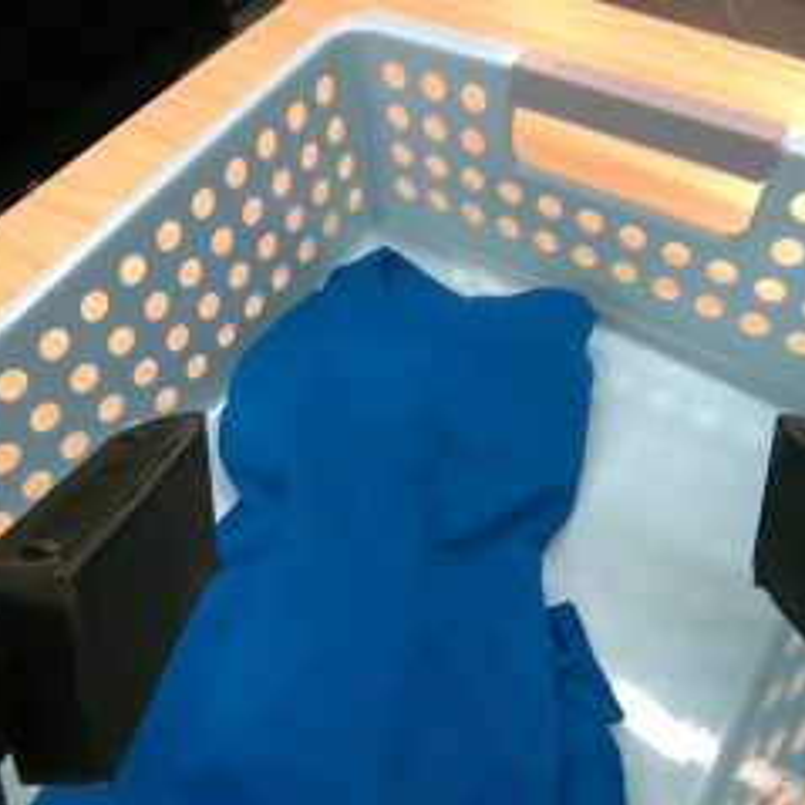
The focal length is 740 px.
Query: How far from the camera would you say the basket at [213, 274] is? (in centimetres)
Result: I'd estimate 23.3 cm.
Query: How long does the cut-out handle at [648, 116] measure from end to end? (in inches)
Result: That's around 3.1 in.
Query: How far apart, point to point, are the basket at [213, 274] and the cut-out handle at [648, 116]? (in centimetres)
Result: ~13.8 cm
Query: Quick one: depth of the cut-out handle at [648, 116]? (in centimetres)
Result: Somewhere near 20.3 cm.
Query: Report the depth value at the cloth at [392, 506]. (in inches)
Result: Around 7.6 in.
